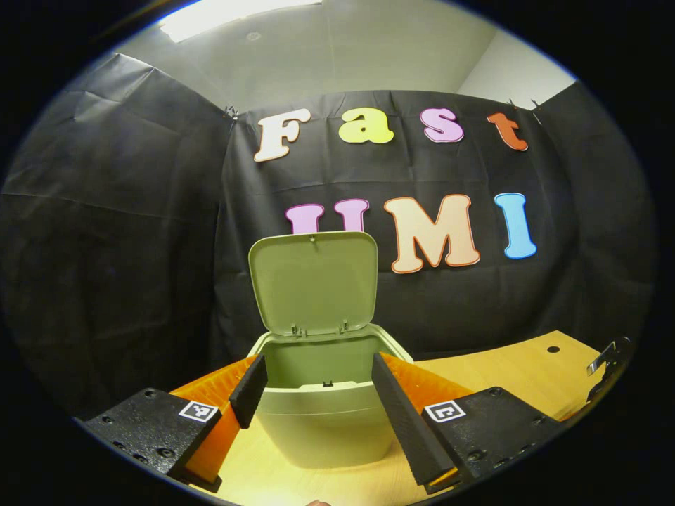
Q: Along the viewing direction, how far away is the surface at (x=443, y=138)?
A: 71.3 cm.
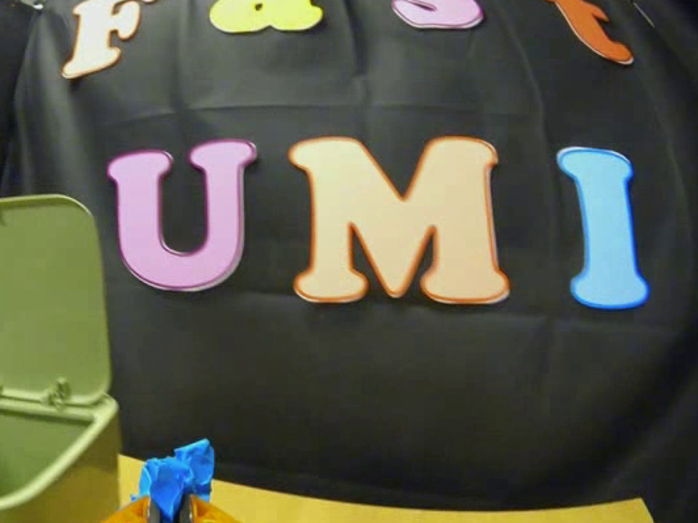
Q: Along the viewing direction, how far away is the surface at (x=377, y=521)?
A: 51.7 cm.
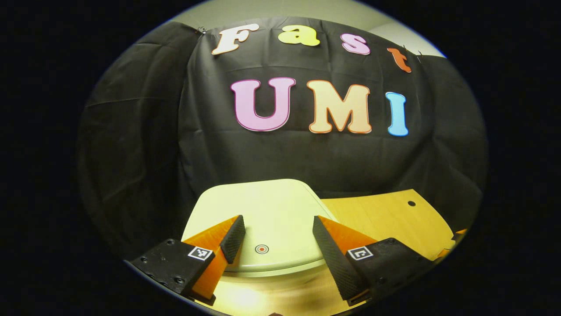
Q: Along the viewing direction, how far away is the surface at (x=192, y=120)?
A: 63.2 cm.
